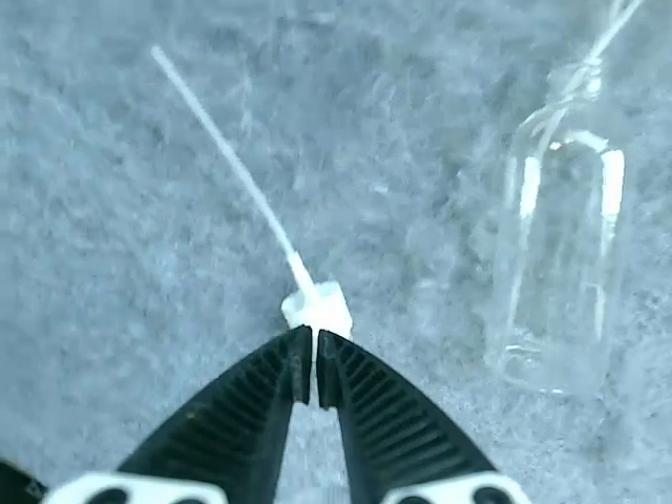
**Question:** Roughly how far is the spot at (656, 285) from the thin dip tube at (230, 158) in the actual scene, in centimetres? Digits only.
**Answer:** 17.6

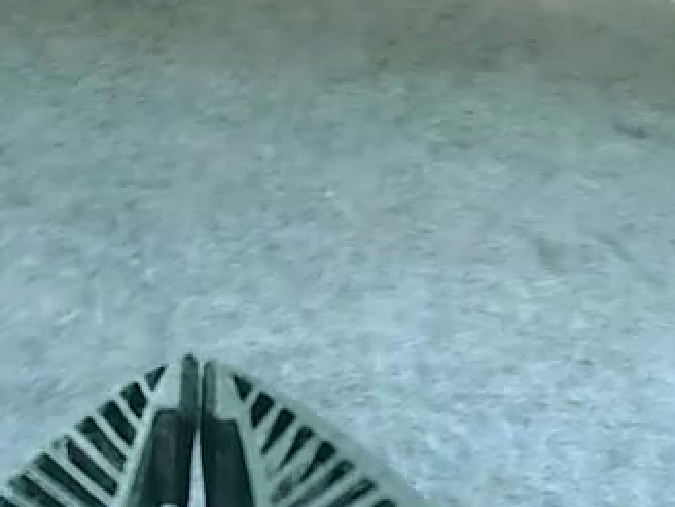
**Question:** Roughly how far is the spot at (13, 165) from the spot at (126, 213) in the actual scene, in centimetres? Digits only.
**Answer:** 5.5

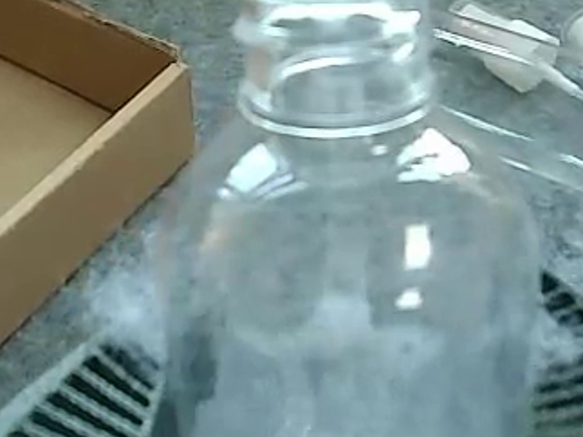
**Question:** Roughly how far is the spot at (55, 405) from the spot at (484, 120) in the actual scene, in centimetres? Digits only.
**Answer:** 22.4

